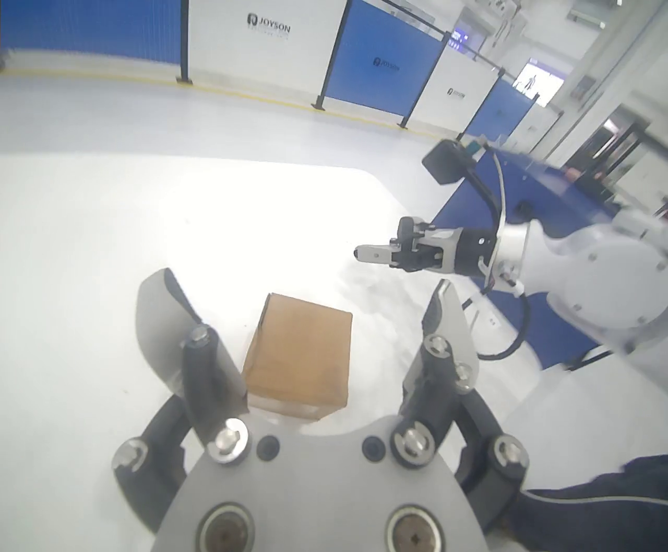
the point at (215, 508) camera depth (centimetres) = 4.9
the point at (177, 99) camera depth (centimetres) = 207.3
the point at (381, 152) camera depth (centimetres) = 279.7
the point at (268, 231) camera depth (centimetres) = 40.2
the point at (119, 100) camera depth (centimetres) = 176.8
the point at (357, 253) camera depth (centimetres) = 30.9
